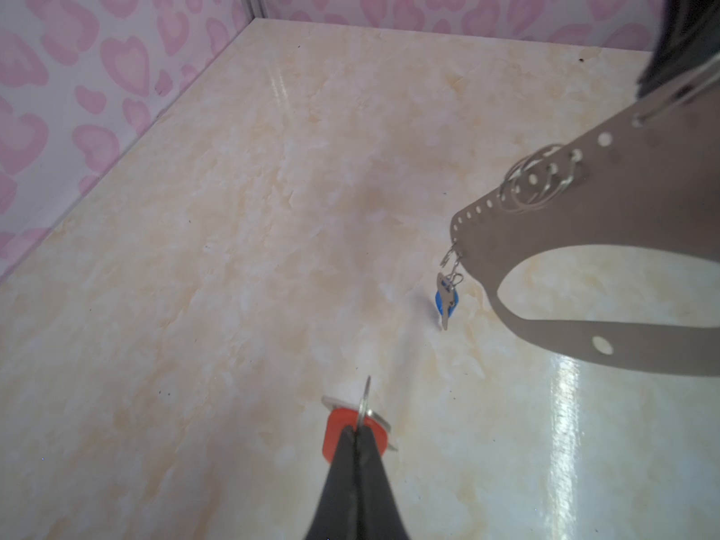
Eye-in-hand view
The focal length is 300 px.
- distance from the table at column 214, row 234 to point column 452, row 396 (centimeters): 29
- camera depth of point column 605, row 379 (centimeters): 24
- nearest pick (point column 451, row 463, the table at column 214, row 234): point column 451, row 463
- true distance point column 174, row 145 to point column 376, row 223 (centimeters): 32
